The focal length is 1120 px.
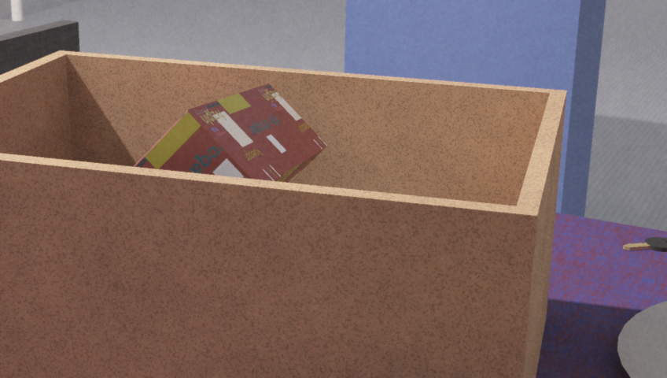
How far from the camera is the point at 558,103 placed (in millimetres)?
736

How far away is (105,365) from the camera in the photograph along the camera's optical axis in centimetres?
61.8

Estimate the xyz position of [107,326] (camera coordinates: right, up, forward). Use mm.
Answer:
(-123, -74, 610)

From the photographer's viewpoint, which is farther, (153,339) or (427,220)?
(153,339)

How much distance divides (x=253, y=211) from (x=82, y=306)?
118 mm

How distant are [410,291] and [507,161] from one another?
0.250 metres

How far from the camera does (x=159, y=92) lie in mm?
834

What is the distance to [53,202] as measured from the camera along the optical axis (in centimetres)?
59.5

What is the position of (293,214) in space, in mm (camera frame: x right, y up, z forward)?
(-20, -13, 562)

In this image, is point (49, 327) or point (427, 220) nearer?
point (427, 220)

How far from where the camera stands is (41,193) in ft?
1.951

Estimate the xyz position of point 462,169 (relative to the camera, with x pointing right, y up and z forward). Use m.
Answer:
(0.091, 0.014, 0.795)

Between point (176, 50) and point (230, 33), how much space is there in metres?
0.427

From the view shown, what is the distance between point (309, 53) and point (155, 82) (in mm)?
3864

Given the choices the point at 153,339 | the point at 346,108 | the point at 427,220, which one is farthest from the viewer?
the point at 346,108

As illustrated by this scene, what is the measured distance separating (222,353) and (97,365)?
0.075 meters

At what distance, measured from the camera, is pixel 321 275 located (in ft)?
1.866

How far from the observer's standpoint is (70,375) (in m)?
0.626

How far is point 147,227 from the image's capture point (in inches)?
23.03

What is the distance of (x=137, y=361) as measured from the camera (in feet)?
2.009

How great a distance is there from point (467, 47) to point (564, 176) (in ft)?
1.090

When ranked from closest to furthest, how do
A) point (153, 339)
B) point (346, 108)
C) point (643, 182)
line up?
point (153, 339)
point (346, 108)
point (643, 182)
